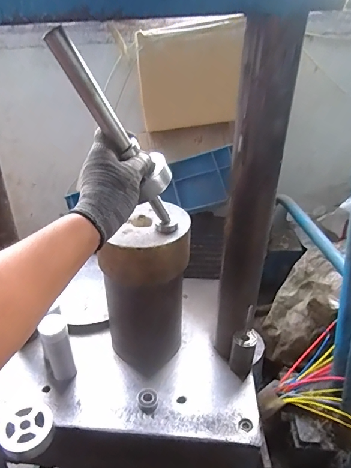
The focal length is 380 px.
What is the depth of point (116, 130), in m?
0.44
